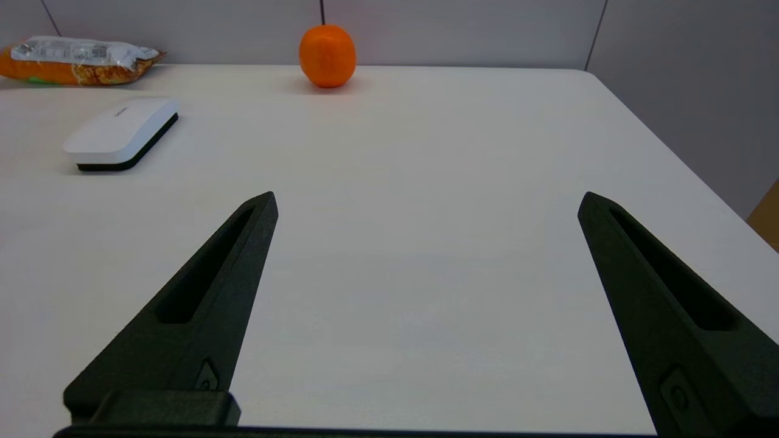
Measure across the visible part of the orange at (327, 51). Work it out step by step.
Actual size ≈ 8.2 cm
Edges: (327, 25), (327, 87)
Apparent size = 87 − 25 = 62 px
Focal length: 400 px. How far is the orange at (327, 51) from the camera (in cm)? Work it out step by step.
Distance = focal length × actual size ÷ apparent size = 400 × 8.2 ÷ 62 = 52.9 cm
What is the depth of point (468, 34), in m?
0.60
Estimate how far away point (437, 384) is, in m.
0.23
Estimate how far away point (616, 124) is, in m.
0.47
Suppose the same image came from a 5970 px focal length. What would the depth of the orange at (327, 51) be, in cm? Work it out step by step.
Distance = focal length × actual size ÷ apparent size = 5970 × 8.2 ÷ 62 = 789.6 cm
